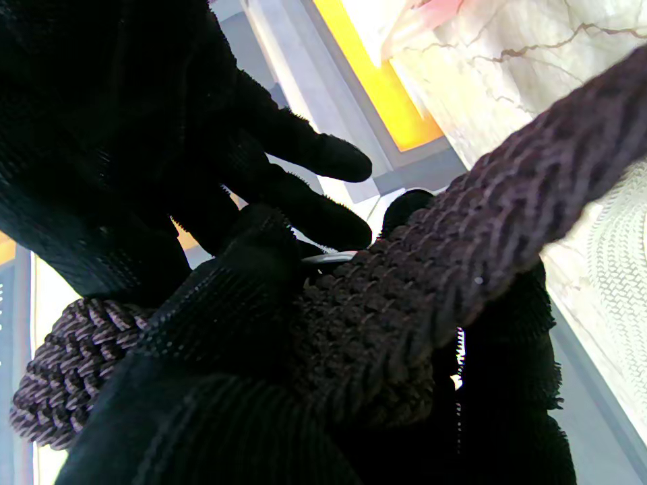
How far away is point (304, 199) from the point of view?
156mm

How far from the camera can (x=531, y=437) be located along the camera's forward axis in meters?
0.09

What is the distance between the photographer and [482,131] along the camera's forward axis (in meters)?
0.38

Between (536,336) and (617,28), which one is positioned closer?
(536,336)

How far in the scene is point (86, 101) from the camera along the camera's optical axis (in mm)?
99

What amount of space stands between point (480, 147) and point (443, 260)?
1.257 feet

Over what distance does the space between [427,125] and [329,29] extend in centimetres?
25.2

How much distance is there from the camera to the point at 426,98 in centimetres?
51.1

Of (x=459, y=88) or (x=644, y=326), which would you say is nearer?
(x=644, y=326)

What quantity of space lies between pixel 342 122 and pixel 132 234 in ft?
1.63

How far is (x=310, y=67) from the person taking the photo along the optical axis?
60.0 cm

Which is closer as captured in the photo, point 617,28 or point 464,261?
point 464,261

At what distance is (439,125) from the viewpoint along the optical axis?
1.668ft

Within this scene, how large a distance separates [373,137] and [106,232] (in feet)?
1.59

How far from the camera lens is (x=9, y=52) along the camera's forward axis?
0.265 ft

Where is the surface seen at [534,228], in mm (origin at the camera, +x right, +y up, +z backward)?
(38, 3, -66)

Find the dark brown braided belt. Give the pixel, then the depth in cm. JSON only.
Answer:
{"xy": [443, 250], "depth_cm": 7.1}

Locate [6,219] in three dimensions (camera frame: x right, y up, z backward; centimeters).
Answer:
(-6.8, 0.5, -8.0)
